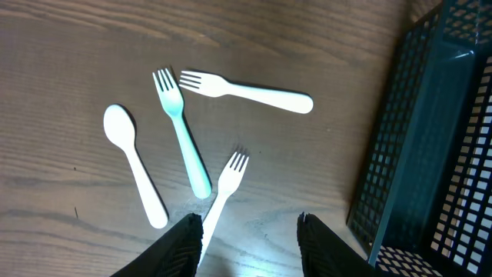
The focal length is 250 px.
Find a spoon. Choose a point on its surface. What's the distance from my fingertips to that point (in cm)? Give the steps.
Where the fingertips would meet: at (245, 227), depth ≈ 9.5 cm
Spoon: at (118, 124), depth ≈ 29.8 cm
Ahead = object depth − fingertip depth = 29.8 − 9.5 = 20.3 cm
Right of the fingertips ≈ -15.4 cm
Down from the fingertips ≈ -5.1 cm
Total distance = √(ahead² + right² + down²) = √(20.3² + (-15.4)² + (-5.1)²) = 26.0 cm
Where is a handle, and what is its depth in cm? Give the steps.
Pixel: (197, 173)
Edge pixels: (178, 117), (205, 198)
Size in the image = √((205 − 178)² + (198 − 117)²) = 85 px
Physical size ≈ 10.4 cm
Distance = focal length × physical size ÷ size in the image = 250 × 10.4 ÷ 85 = 30.6 cm
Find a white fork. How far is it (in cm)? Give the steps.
Pixel: (205, 84)
Edge pixels: (180, 78), (312, 107)
Size in the image = √((312 − 180)² + (107 − 78)²) = 135 px
Physical size ≈ 16.4 cm
Distance = focal length × physical size ÷ size in the image = 250 × 16.4 ÷ 135 = 30.4 cm
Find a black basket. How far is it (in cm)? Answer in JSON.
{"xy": [420, 214], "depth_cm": 31.9}
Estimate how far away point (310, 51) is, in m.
0.306
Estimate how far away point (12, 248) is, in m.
0.304
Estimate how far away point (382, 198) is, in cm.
25.3
